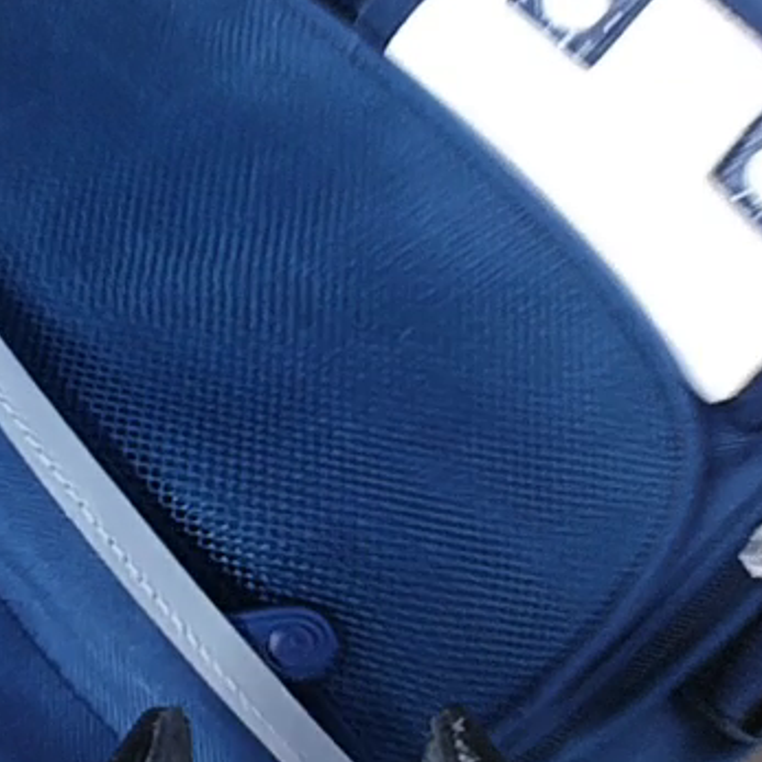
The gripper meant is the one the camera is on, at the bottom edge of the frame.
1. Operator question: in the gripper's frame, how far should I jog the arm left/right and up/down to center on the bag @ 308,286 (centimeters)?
Right 0.1 cm; up 4.3 cm.
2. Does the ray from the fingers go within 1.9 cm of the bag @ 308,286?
No.
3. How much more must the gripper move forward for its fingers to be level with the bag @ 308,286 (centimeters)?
Around 6.3 cm.
